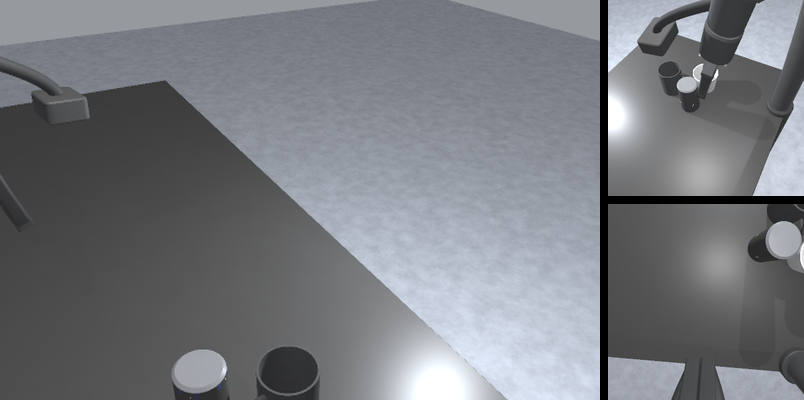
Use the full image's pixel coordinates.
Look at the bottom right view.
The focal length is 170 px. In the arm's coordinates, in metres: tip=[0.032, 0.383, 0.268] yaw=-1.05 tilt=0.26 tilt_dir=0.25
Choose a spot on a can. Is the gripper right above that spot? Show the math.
Can: at (775, 243)
Going straight down, the gripper lands at: (700, 296)
Gap right in the image ≈ 0.133 m
Gap up in the image ≈ 0.106 m
Image right, in the arm's axes = (cos(yaw), sin(yaw)) = (cos(-1.05), sin(-1.05)) = (0.498, -0.867)
Image up, in the arm's axes = (-sin(yaw), cos(yaw)) = (0.867, 0.498)
Move = gap right · image right + gap up · image up = 0.133 · (0.498, -0.867) + 0.106 · (0.867, 0.498) = (0.158, -0.063) m
Target = tip + move = (0.032, 0.383) + (0.158, -0.063) = (0.190, 0.320) m
Length of the move = √(0.158² + (-0.063)²) = 0.170 m
Lined up (within 0.02 m)? 0.170 ≥ 0.02, so no
